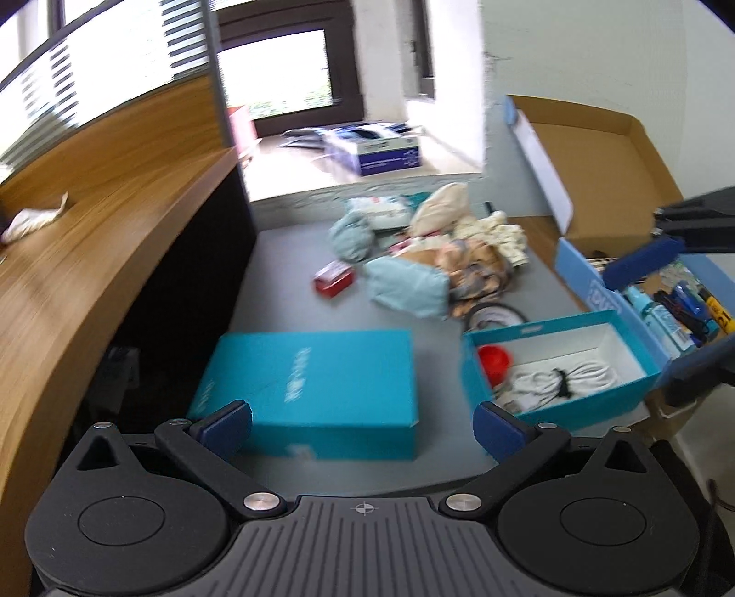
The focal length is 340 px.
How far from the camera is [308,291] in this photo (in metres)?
0.415

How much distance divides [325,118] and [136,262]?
1.282 meters

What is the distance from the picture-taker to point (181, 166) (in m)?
0.400

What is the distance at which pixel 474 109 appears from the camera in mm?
517

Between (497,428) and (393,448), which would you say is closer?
(497,428)

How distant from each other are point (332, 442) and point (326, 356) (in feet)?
0.211

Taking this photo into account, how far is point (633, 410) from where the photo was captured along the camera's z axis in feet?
0.760

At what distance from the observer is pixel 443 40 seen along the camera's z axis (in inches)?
21.55

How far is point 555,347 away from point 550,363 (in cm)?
1.6

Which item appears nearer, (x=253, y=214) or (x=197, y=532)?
(x=197, y=532)

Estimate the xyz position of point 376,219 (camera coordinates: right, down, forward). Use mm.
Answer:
(18, -145, 479)

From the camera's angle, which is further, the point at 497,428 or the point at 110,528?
the point at 497,428

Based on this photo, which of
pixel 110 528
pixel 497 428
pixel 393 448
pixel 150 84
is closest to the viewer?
pixel 110 528

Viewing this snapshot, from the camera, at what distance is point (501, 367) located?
0.249 m

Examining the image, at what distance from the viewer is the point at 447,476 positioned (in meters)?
0.229

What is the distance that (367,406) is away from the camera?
0.718 feet

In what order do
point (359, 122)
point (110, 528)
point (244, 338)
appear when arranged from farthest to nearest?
point (359, 122) → point (244, 338) → point (110, 528)

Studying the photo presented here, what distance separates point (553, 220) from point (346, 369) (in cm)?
56.2

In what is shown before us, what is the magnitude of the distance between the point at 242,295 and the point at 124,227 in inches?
7.72

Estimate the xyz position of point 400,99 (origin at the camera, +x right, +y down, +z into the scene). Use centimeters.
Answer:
(13.5, -81.9, 108.1)

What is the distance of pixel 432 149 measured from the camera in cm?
70.6

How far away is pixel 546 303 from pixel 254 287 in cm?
36.4

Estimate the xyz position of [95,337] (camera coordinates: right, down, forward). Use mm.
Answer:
(-152, 10, 151)
